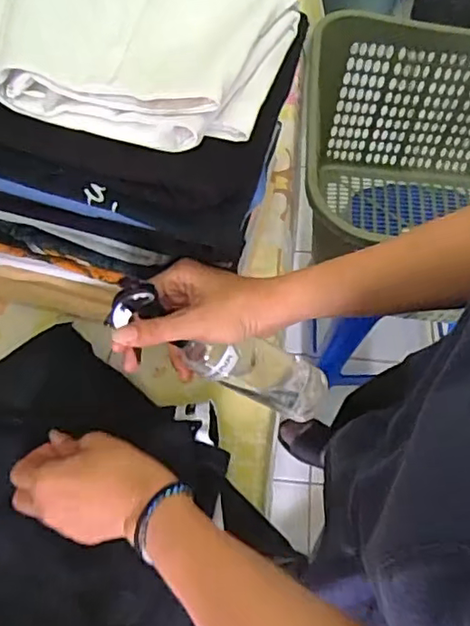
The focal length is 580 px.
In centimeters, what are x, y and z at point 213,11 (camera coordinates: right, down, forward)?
(-1.6, -22.6, 41.2)

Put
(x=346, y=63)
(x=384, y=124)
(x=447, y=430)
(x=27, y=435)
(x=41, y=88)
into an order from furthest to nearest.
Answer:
(x=384, y=124), (x=346, y=63), (x=27, y=435), (x=41, y=88), (x=447, y=430)

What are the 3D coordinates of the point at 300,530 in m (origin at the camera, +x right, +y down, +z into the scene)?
(0.141, 0.467, 1.309)

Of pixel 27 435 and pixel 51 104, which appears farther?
pixel 27 435

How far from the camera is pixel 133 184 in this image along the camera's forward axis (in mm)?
413

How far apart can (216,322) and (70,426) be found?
0.18m

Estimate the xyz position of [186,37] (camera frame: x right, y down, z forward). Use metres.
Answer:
(-0.035, -0.199, 0.399)

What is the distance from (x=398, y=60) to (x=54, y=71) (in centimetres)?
71.7

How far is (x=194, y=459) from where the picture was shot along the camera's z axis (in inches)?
20.52

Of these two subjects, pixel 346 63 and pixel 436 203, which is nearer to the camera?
pixel 346 63

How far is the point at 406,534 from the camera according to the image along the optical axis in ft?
0.78

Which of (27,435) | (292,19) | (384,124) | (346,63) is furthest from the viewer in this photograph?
(384,124)

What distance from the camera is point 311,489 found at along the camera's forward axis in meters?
1.33

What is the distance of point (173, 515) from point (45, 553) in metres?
0.16

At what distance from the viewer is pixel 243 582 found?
353 mm

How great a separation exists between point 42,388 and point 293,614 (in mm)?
297

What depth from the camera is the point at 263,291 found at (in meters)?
0.44

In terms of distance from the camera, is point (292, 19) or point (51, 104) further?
point (292, 19)

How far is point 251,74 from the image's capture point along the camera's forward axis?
1.300 ft

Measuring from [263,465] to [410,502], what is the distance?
32.1 centimetres

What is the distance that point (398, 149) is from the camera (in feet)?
3.51

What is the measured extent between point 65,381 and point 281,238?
0.29 metres

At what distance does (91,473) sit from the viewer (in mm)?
441
